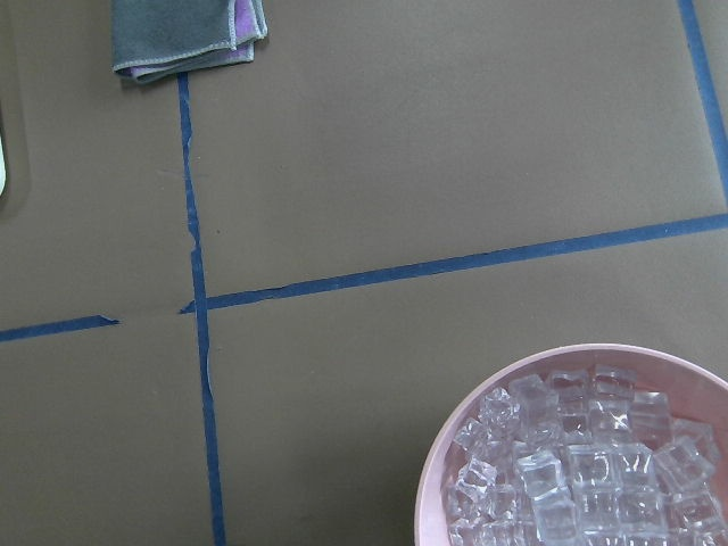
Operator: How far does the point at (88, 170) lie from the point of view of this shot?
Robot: 46.7 cm
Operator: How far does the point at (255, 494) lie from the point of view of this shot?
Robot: 40.4 cm
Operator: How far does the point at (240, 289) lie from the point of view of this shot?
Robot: 42.7 cm
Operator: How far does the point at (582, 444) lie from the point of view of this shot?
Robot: 31.7 cm
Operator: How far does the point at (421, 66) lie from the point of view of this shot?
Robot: 42.4 cm
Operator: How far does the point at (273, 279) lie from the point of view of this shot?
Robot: 42.3 cm
